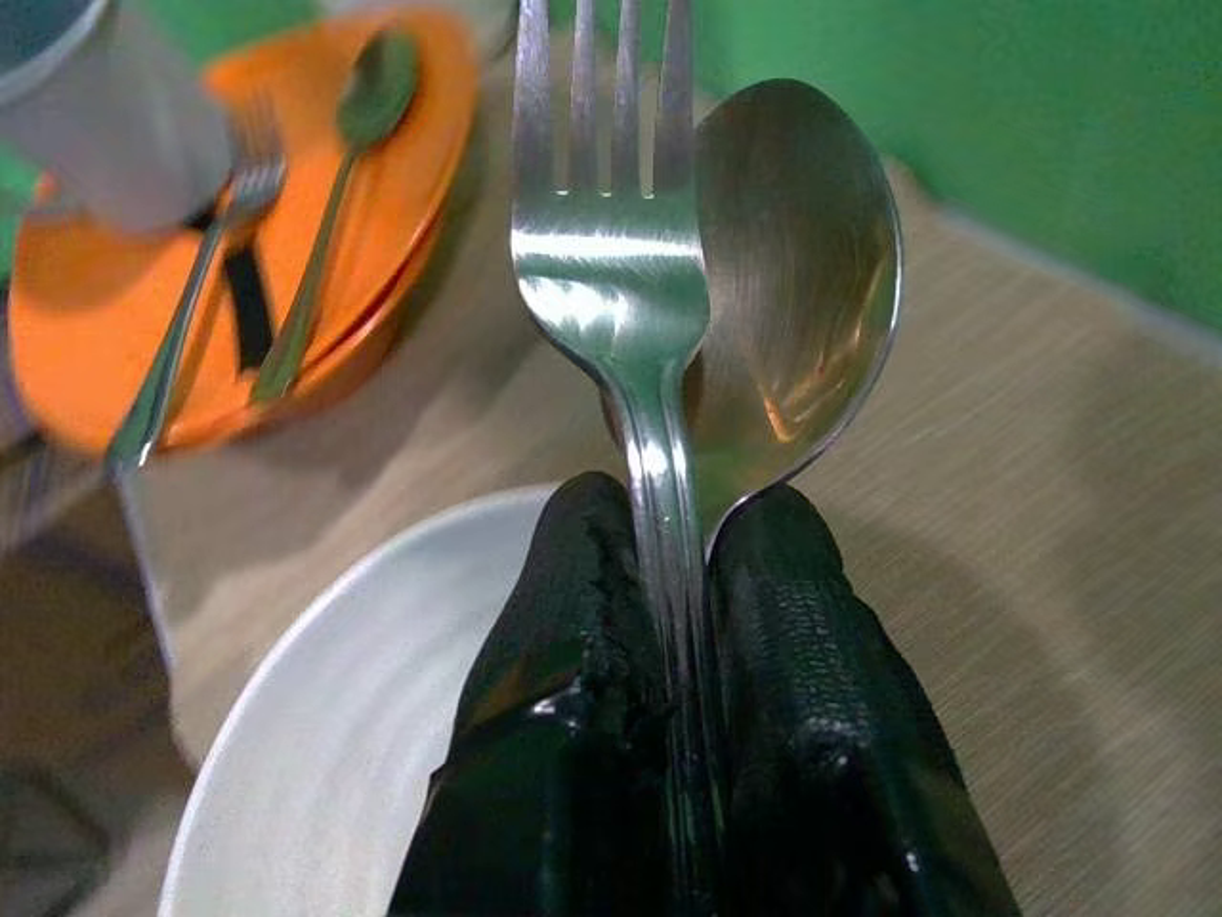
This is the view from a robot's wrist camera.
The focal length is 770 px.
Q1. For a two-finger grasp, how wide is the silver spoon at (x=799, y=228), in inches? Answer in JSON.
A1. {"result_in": 1.0}

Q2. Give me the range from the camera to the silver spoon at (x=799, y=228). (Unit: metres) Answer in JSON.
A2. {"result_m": 0.115}

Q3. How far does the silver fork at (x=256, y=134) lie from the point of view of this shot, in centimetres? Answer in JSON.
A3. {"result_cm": 32.2}

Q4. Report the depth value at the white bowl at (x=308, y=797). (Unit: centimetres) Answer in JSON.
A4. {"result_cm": 19.3}

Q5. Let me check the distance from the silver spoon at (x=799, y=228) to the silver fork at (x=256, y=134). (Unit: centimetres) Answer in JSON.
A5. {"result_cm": 29.0}

